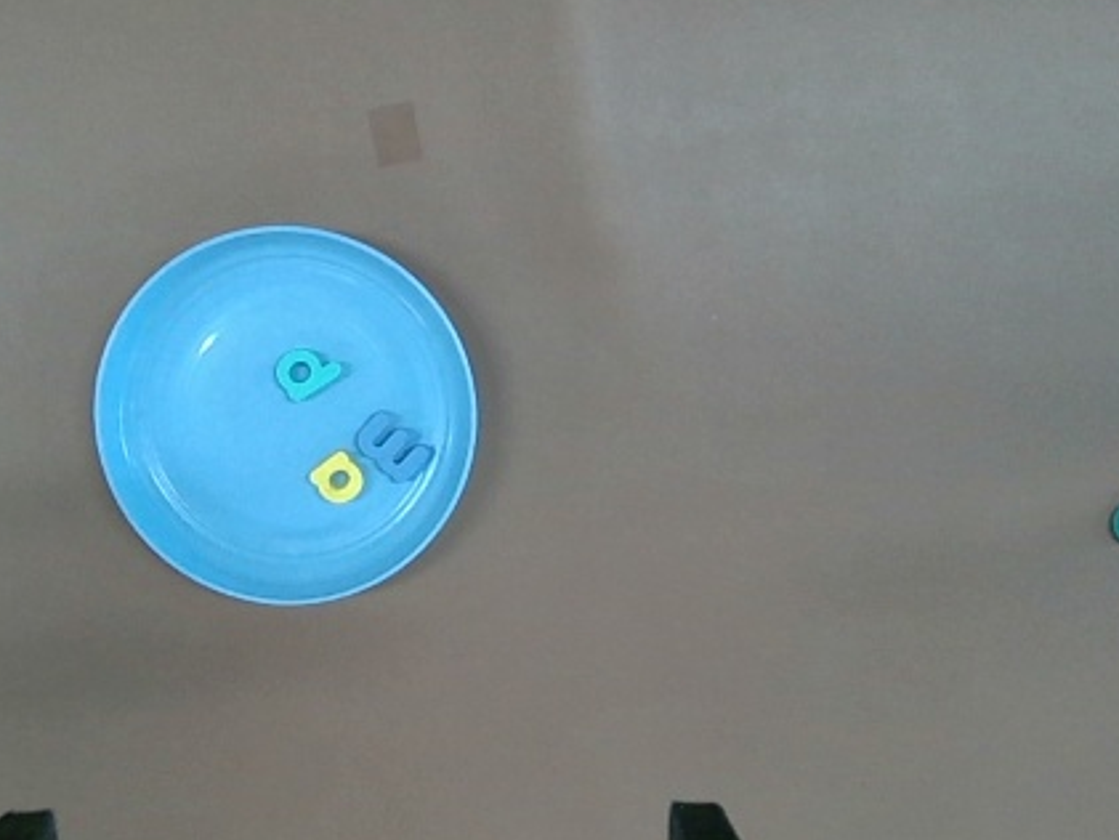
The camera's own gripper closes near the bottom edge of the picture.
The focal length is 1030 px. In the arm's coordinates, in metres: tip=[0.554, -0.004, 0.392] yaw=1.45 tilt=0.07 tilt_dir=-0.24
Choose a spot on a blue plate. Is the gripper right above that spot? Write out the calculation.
Blue plate: at (171, 479)
Spot straight below the gripper: (420, 440)
Gap right in the picture ≈ -0.135 m
Gap up in the picture ≈ -0.018 m
Picture right, in the arm's axes = (cos(yaw), sin(yaw)) = (cos(1.45), sin(1.45)) = (0.121, 0.993)
Picture up, in the arm's axes = (-sin(yaw), cos(yaw)) = (-0.993, 0.121)
Move = gap right · picture right + gap up · picture up = -0.135 · (0.121, 0.993) + (-0.018) · (-0.993, 0.121) = (0.002, -0.136) m
Goal = tip + move = (0.554, -0.004) + (0.002, -0.136) = (0.556, -0.140) m
Length of the move = √(0.002² + (-0.136)²) = 0.136 m
Lined up (within 0.02 m)? 0.136 ≥ 0.02, so no
